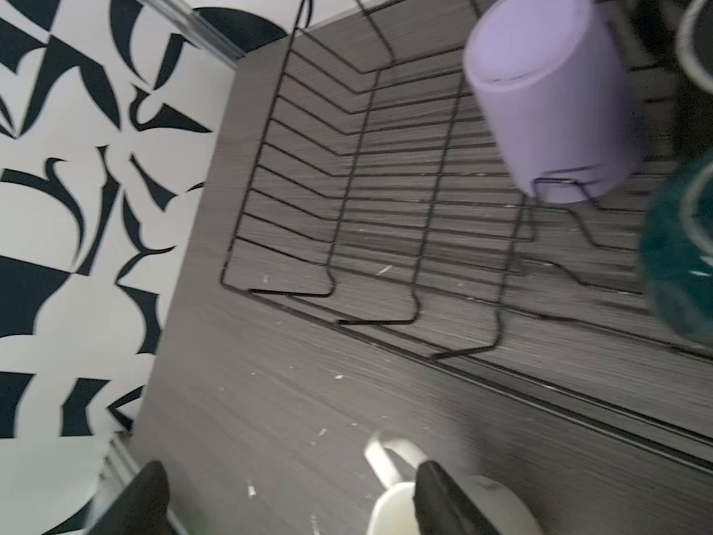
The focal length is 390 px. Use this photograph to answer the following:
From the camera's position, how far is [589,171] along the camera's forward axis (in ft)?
0.878

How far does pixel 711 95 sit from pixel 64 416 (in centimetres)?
81.2

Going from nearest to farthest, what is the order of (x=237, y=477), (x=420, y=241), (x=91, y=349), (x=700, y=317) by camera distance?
(x=700, y=317) < (x=420, y=241) < (x=237, y=477) < (x=91, y=349)

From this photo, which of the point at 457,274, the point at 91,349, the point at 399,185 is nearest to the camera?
the point at 457,274

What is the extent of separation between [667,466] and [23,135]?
77.0 cm

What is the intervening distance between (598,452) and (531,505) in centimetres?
5.8

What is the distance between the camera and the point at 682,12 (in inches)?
9.00

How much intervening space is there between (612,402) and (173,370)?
1.870 ft

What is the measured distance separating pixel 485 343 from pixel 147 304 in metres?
0.593

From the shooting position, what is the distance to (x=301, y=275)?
49.0 centimetres

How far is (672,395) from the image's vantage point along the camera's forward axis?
283 mm

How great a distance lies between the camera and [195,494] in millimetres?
516

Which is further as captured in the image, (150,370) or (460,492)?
(150,370)

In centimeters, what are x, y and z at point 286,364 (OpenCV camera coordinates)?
(-8.8, 10.9, 47.2)

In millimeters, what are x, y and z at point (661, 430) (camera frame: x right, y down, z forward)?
(186, 94, 282)

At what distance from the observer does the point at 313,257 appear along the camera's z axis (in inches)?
19.04

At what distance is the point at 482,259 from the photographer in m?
0.365

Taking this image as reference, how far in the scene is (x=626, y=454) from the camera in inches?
11.35

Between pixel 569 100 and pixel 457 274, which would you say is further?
pixel 457 274

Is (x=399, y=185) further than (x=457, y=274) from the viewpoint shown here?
Yes

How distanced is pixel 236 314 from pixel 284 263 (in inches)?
4.35

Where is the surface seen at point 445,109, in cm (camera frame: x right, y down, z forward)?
(8.9, -15.4, 42.4)

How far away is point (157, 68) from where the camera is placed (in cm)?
63.8
